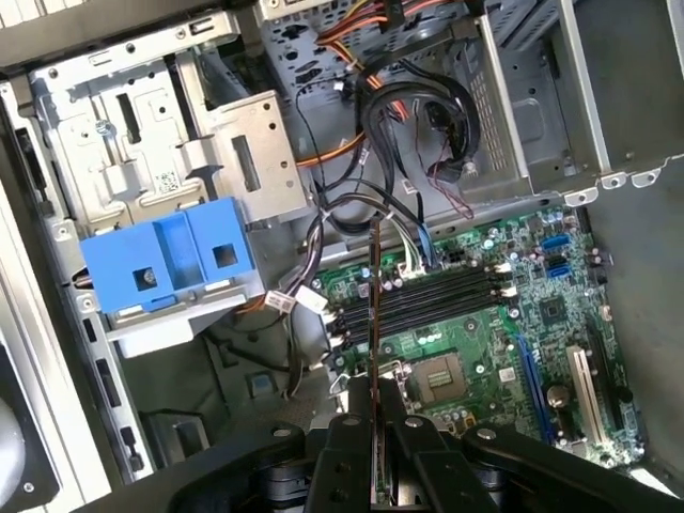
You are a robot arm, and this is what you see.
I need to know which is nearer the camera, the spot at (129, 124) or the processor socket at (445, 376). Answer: the spot at (129, 124)
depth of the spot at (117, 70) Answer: 8.1 in
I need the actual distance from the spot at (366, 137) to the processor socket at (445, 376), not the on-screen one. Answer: 8.4 in
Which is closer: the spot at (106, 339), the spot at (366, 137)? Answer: the spot at (106, 339)
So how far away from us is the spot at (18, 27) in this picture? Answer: 7.8 in
